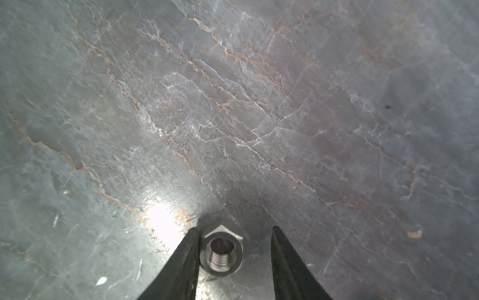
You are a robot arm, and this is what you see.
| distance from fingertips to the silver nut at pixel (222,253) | 13 mm |
